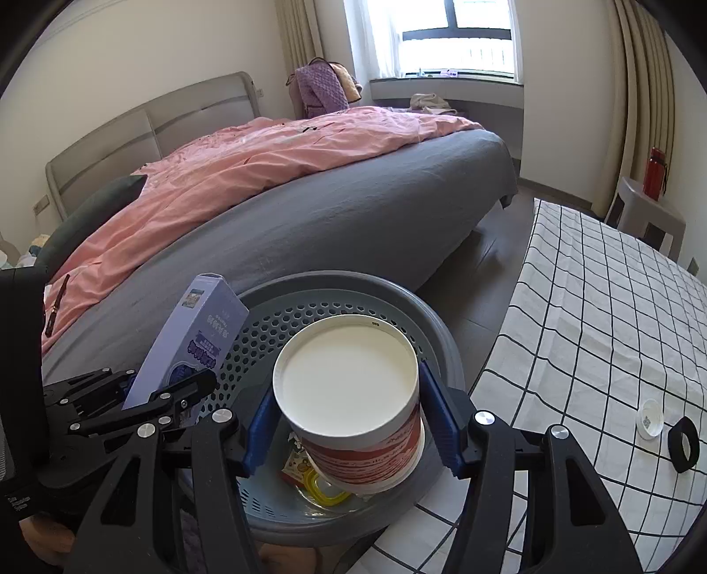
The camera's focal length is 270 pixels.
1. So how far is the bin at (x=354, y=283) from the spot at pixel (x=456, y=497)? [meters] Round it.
0.22 metres
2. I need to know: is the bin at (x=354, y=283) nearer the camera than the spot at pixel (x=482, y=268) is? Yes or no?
yes
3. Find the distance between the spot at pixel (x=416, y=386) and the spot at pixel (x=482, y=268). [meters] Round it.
1.05 metres
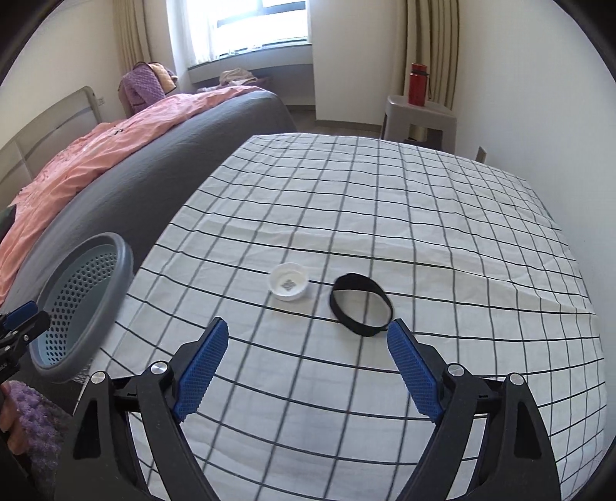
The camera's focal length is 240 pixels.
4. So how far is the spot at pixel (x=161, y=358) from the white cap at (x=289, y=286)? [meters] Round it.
0.15 metres
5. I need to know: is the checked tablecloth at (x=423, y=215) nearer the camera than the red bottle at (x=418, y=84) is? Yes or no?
yes
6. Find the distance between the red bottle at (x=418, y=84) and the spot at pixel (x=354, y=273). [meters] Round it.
0.90 metres
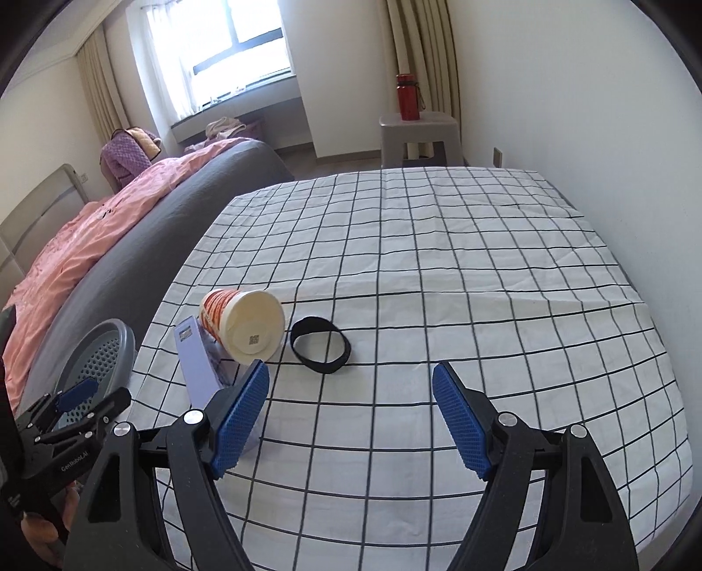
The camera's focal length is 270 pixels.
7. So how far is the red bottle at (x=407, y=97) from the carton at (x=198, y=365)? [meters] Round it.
0.99 metres
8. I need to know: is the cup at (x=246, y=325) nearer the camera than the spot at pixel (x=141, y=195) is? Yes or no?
yes
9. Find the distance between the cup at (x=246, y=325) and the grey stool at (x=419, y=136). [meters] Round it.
0.85 metres
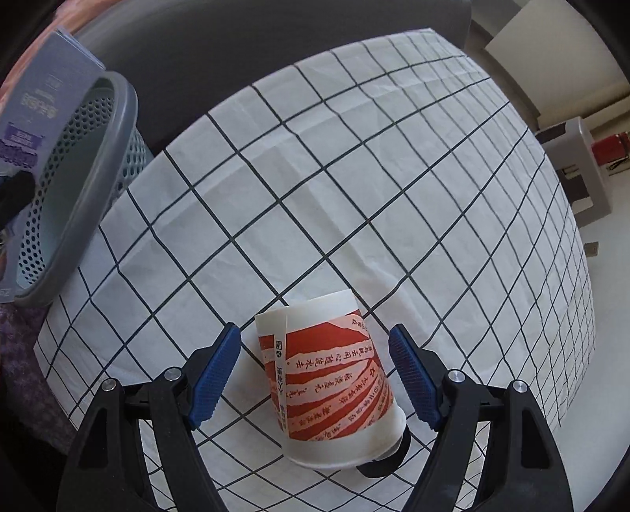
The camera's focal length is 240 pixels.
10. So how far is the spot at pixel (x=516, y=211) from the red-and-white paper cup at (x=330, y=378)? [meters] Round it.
0.24 metres
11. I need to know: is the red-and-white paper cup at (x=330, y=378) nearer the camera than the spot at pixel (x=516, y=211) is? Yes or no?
yes
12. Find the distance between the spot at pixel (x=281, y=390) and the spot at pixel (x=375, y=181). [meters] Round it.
0.14 metres
